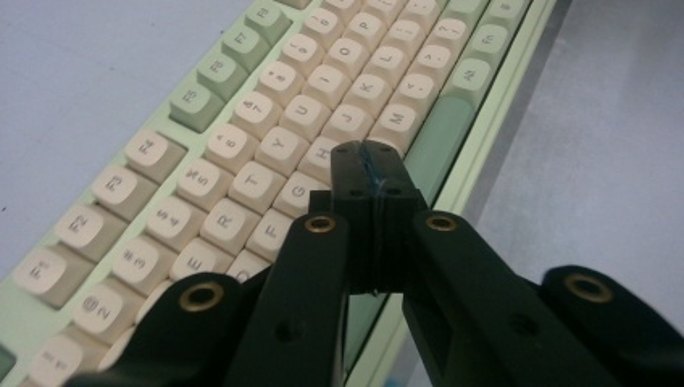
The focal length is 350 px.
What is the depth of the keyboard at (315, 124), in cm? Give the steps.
True size: about 24.6 cm
Endpoints: (34, 248), (544, 24)
Size in the image = sqrt((544 - 34)^2 + (248 - 24)^2) = 557 px
Depth = focal length * true size / size in the image = 350 * 24.6 / 557 = 15.5 cm
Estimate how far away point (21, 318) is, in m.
0.13
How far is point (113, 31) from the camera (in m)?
0.23
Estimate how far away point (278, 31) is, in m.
0.17
